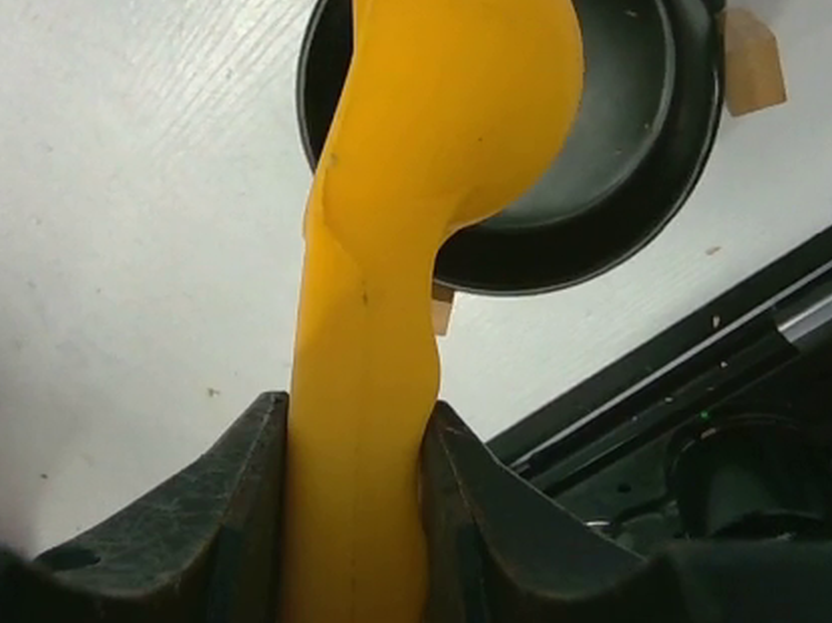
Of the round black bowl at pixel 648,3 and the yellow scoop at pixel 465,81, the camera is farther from the round black bowl.
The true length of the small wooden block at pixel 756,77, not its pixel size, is 2.8 centimetres.
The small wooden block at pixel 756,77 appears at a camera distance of 21.9 centimetres.
